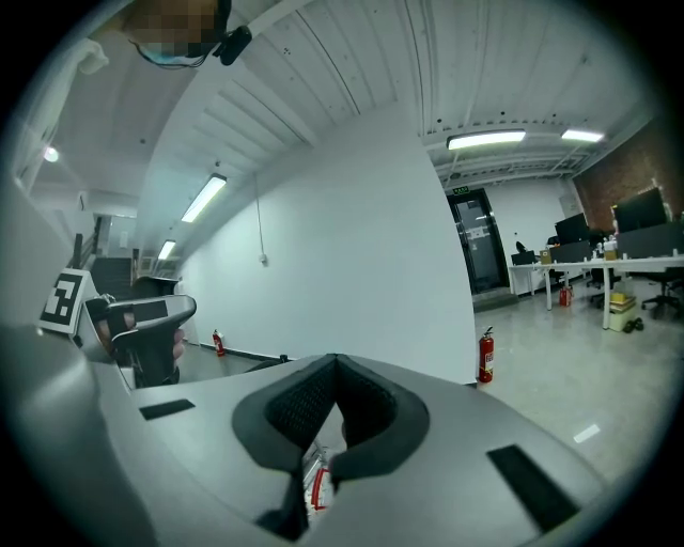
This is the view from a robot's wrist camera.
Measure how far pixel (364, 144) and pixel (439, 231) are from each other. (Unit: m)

1.01 m

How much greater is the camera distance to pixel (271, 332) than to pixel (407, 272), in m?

0.54 m

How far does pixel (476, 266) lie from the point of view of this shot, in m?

2.80 m

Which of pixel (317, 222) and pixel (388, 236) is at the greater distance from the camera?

pixel (317, 222)

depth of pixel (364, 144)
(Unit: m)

1.21 m

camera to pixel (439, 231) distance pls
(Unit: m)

1.04 m

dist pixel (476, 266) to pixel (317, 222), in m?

3.32 m

